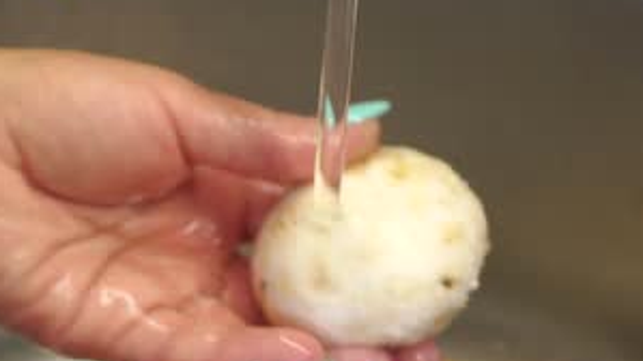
1. Identify whichever of point [368, 312] and point [510, 252] lies farther from the camera. Answer in a sentence.
That would be point [510, 252].
2. Tell which is farther away: point [364, 325] or point [435, 134]. Answer in a sentence.
I think point [435, 134].
3. Range to the white mushroom located at [373, 252]? [cm] Answer in a sentence.
It's roughly 52.5 centimeters from the lens.
4. Point [435, 134] is how far from the white mushroom located at [373, 252]? [cm] Tell me briefly.
Roughly 15.3 centimeters.
5. Straight-line distance, point [368, 312] to point [364, 325]? [cm] Tell me briefly.
Just about 0.4 centimeters.
